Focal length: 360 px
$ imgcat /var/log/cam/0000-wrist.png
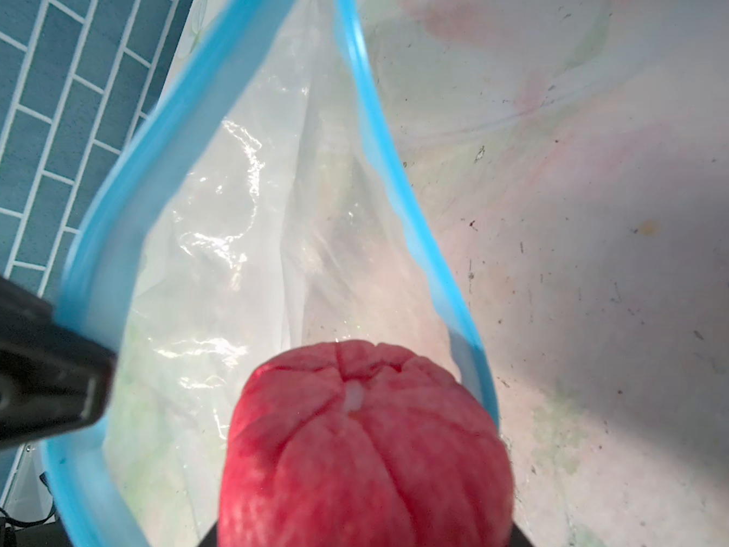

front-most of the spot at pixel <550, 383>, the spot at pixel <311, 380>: the spot at pixel <311, 380>
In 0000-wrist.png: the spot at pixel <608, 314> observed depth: 6.0 inches
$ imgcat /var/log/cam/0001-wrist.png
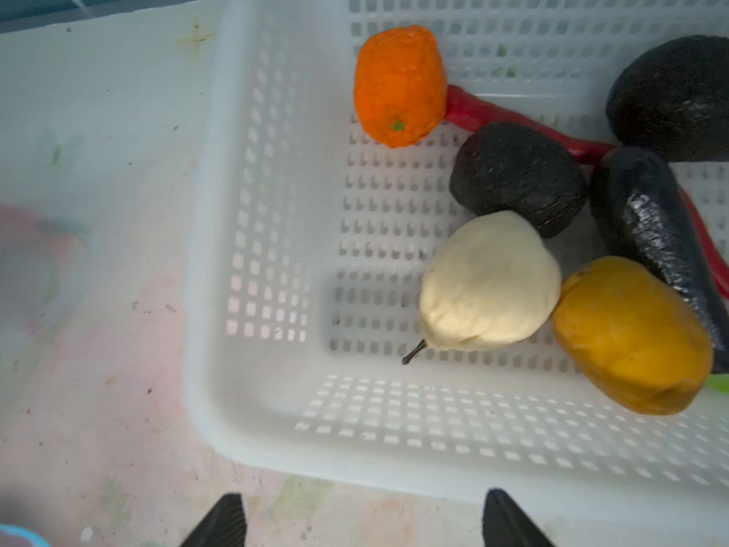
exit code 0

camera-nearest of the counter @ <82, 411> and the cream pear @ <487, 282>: the cream pear
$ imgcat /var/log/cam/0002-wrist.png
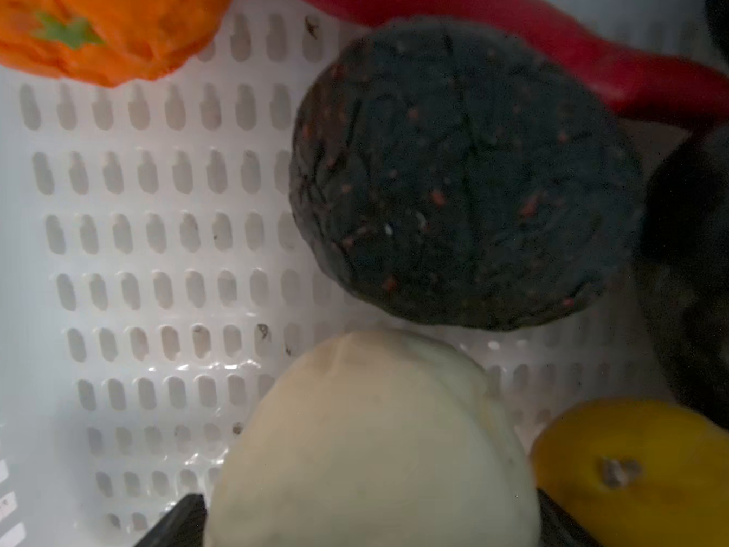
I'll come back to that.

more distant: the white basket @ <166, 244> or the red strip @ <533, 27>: the white basket
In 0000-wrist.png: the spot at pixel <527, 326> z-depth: 6.7 inches
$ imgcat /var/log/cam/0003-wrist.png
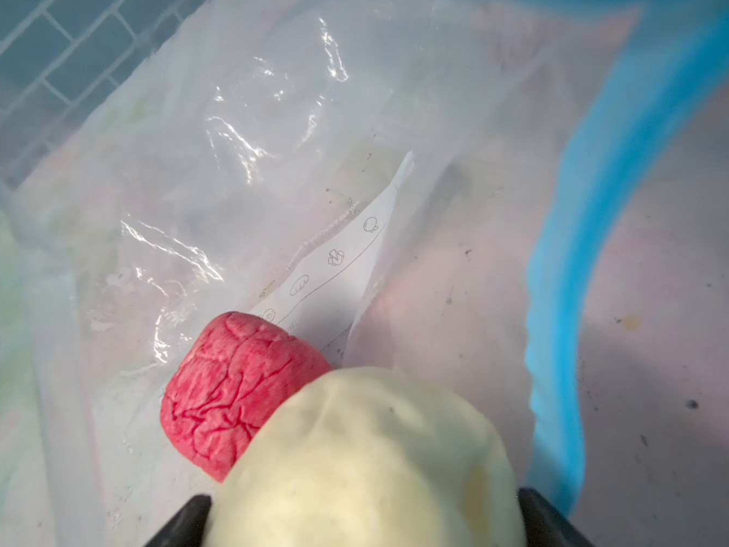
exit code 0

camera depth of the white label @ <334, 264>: 8.5 inches
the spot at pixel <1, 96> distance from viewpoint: 18.5 inches
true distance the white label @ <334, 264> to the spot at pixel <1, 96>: 21.5 inches
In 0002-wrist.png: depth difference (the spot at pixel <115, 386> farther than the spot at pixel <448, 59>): 2.2 inches
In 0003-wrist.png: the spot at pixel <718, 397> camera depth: 5.0 inches
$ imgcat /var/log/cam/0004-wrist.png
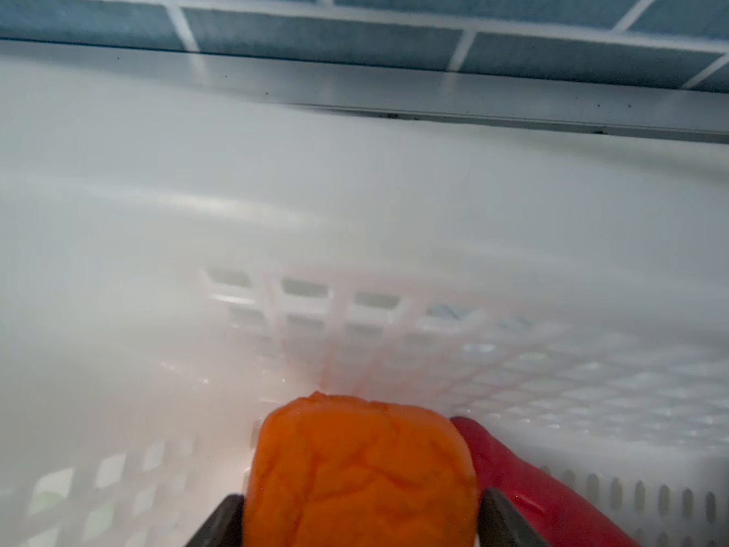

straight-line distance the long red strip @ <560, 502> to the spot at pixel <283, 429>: 3.9 inches
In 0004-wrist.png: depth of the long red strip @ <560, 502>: 4.6 inches
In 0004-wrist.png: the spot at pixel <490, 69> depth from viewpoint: 7.4 inches
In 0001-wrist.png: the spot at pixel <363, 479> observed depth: 5.7 inches
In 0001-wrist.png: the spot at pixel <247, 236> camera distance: 7.5 inches
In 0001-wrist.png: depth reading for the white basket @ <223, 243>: 6.9 inches
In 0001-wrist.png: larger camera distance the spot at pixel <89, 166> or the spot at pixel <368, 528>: the spot at pixel <89, 166>
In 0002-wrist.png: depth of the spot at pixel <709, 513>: 2.8 inches
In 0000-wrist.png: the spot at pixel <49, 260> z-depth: 20.8 inches
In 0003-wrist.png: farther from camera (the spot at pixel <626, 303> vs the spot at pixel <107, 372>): the spot at pixel <107, 372>
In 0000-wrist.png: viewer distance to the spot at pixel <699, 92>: 6.1 inches
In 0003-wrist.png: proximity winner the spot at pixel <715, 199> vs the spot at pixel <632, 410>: the spot at pixel <632, 410>
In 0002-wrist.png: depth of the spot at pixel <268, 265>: 4.5 inches
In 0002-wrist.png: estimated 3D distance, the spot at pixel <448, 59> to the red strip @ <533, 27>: 1.6 inches
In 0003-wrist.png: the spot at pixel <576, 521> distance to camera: 4.9 inches
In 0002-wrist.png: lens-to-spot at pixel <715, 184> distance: 3.0 inches
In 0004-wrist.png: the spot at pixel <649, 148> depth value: 7.3 inches
